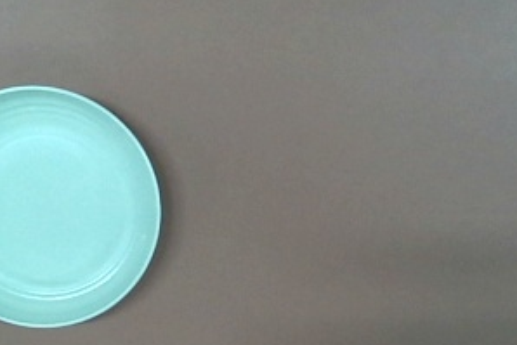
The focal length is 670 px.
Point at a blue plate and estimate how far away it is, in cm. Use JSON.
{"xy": [35, 200], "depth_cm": 56.4}
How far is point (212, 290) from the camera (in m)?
0.58
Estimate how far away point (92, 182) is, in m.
0.56
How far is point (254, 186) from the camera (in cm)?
56.2
